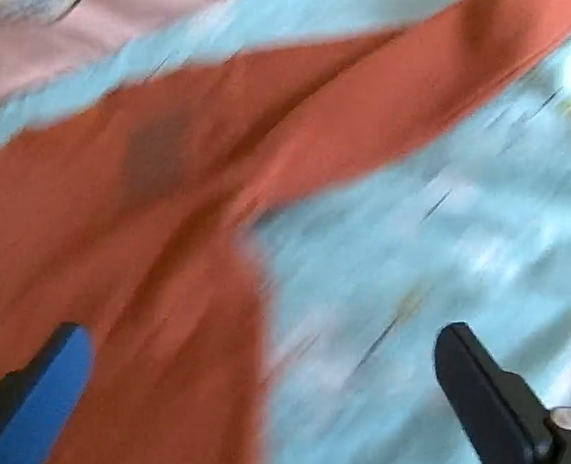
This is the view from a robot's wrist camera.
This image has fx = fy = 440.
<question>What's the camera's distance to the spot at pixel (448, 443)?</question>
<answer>0.157 meters</answer>
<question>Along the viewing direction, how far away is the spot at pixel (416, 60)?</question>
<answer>0.292 meters</answer>
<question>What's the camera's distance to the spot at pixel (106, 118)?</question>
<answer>0.444 meters</answer>
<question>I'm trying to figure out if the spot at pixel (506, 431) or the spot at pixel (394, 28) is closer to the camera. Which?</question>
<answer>the spot at pixel (506, 431)</answer>
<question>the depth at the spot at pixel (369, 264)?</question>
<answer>0.235 meters</answer>
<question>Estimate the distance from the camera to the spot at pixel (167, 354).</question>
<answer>0.245 meters</answer>
